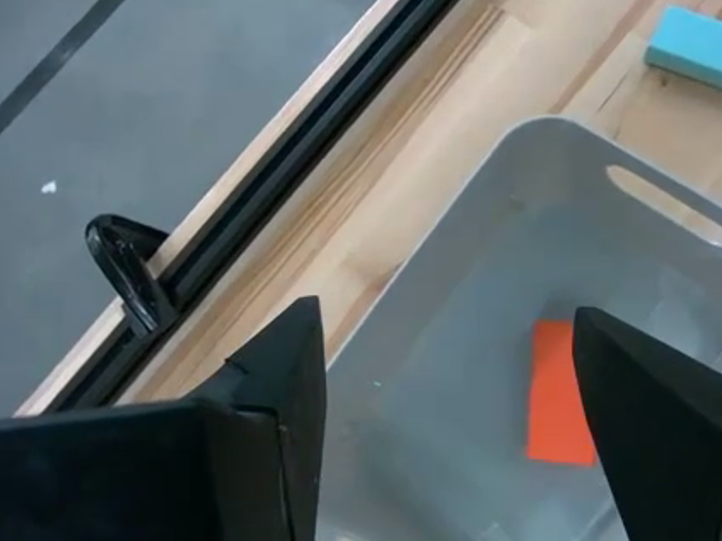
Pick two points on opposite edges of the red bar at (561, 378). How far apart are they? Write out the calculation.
Real size ≈ 6.1 cm
Edge pixels: (561, 321), (561, 463)
Size in pixels = 463 - 321 = 142 px
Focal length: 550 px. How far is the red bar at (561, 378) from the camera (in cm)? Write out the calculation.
Depth = focal length × real size / size in pixels = 550 × 6.1 / 142 = 23.6 cm
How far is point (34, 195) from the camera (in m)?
1.458
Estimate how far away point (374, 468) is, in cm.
27.9
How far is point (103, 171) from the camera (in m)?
1.431
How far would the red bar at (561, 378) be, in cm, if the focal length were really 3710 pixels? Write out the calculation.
Depth = focal length × real size / size in pixels = 3710 × 6.1 / 142 = 159.4 cm
